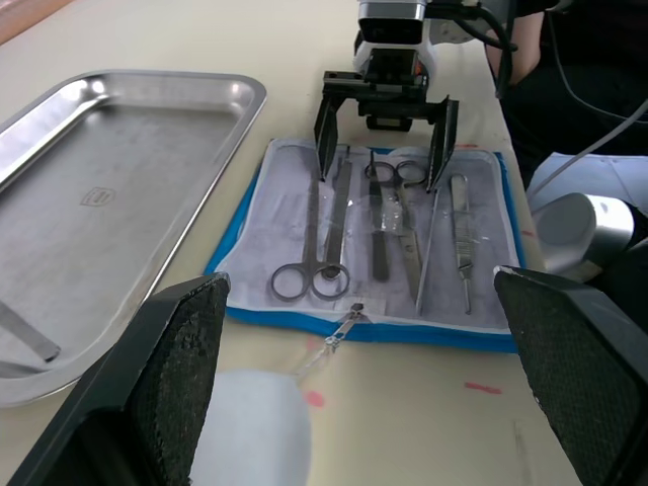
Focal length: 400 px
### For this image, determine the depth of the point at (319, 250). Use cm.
around 23.6 cm

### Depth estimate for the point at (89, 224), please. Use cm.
around 27.5 cm

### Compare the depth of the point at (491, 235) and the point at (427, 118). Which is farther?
the point at (427, 118)

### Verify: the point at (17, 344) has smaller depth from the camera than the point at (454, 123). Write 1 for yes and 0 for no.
1

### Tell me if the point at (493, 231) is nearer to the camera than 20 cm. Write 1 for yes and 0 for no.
0

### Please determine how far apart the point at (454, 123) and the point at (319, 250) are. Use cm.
around 13.5 cm

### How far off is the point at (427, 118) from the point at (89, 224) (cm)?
around 25.2 cm

